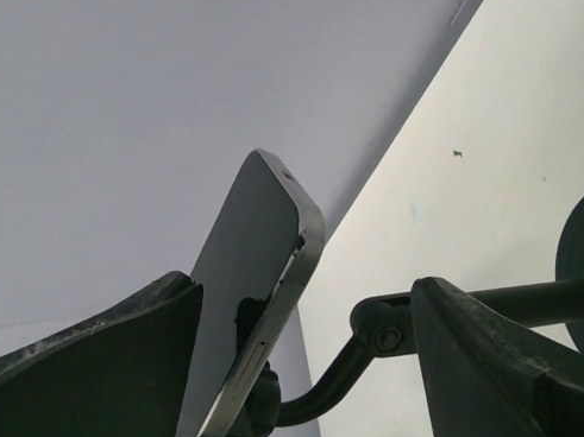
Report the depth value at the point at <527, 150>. approximately 30.9 centimeters
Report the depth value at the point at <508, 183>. approximately 32.8 centimeters
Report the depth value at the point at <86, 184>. approximately 50.3 centimeters
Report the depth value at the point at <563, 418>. approximately 6.0 centimeters
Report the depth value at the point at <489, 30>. approximately 33.9 centimeters
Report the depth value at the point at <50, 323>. approximately 81.4 centimeters
